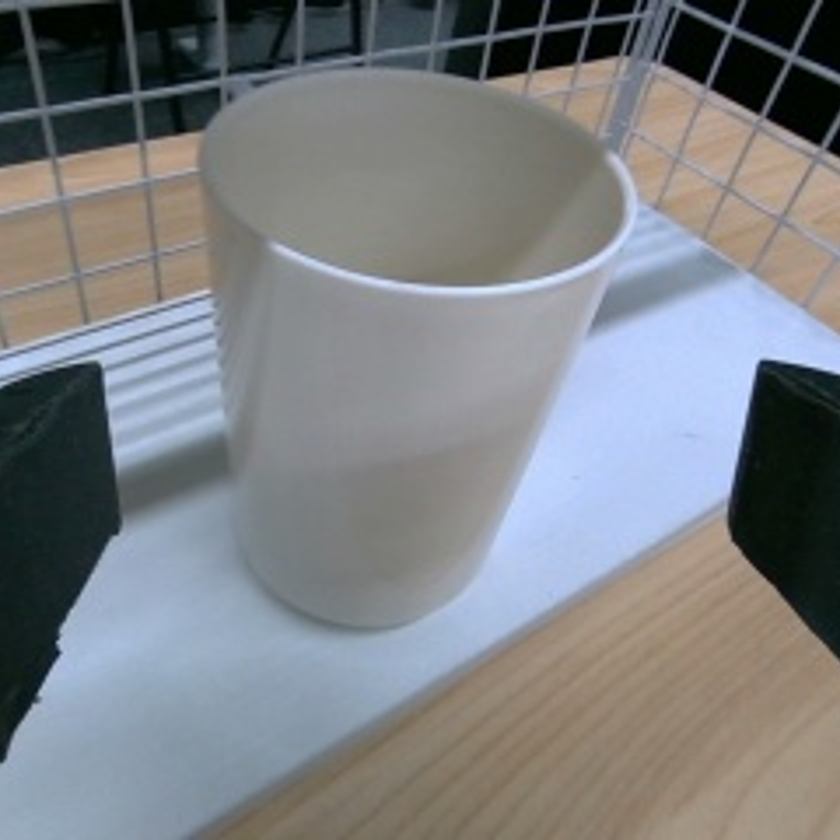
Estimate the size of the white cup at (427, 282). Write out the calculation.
Physical size ≈ 11.3 cm
Opposite edges: (407, 71), (458, 594)
Size in the image = sqrt((458 - 407)^2 + (594 - 71)^2) = 525 px
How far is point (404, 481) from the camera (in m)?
0.133
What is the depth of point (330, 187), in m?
0.156
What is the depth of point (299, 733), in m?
0.161
